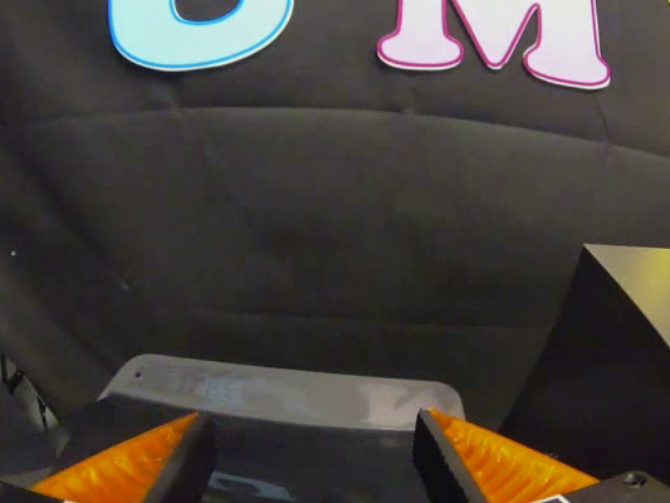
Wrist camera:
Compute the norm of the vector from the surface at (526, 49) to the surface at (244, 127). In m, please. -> 0.419 m.
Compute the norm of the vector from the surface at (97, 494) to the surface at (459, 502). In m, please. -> 0.098 m.
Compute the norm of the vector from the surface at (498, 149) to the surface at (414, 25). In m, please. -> 0.228 m.
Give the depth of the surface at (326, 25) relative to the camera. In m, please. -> 0.468 m.
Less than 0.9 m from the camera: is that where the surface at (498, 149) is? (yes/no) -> Yes.
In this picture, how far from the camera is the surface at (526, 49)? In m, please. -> 0.465 m.
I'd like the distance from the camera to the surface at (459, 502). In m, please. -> 0.089 m.
